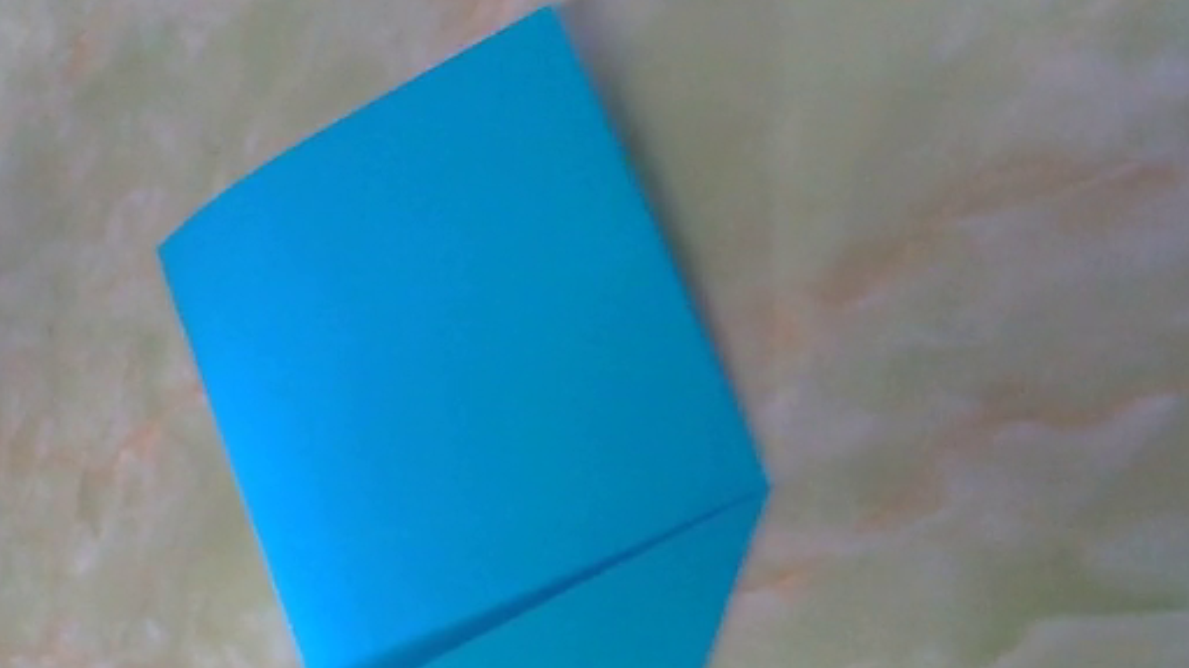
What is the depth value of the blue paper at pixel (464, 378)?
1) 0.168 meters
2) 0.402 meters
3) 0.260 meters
1
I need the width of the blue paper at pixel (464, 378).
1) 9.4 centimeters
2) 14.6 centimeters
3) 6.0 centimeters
1
